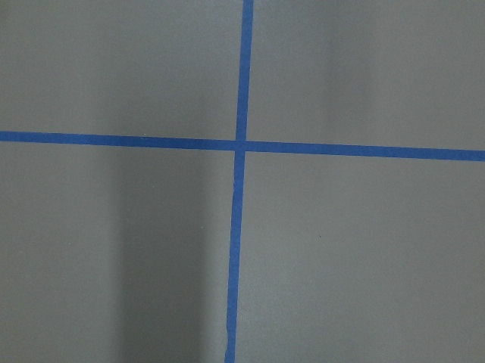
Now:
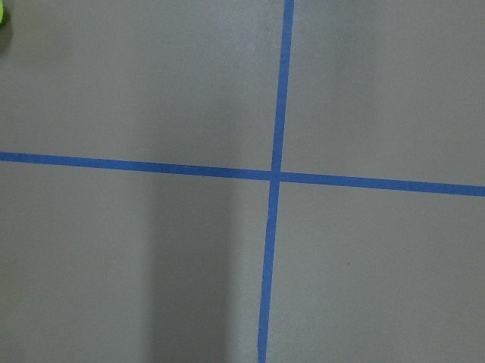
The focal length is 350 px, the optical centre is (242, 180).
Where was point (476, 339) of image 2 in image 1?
[454, 310]
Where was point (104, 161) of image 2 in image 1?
[55, 134]
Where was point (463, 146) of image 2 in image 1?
[440, 107]
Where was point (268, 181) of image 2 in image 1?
[233, 152]
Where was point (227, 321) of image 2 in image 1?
[194, 300]
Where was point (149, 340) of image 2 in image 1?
[113, 323]
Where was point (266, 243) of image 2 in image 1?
[233, 217]
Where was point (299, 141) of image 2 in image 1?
[265, 107]
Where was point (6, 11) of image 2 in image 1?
out of view
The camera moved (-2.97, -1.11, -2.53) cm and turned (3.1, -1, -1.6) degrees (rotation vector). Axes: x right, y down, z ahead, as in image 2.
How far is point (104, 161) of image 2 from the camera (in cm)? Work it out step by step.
Same point in image 1: (55, 134)
Lens distortion: small
Without the rotation = (55, 134) rotated by (-3.1, 1, 1.6) degrees = (65, 148)
Shift in x = 65 - 104 = -39 px
Pixels from centre = 65 - 242 = -177 px
Depth = (focal length * move right - pixels from centre * move ahead) / shift = (350 * (-2.97) - (-177) * (-2.53)) / (-39) = (-1039.5 - 447.81) / (-39) = -1487.31 / (-39) = 38.1 cm
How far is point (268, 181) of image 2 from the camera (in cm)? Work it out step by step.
Same point in image 1: (233, 152)
Lens distortion: small
Without the rotation = (233, 152) rotated by (-3.1, 1, 1.6) degrees = (240, 171)
Shift in x = 240 - 268 = -28 px
Pixels from centre = 240 - 242 = -2 px
Depth = (focal length * move right - pixels from centre * move ahead) / shift = (350 * (-2.97) - (-2) * (-2.53)) / (-28) = (-1039.5 - 5.06) / (-28) = -1044.56 / (-28) = 37.3 cm
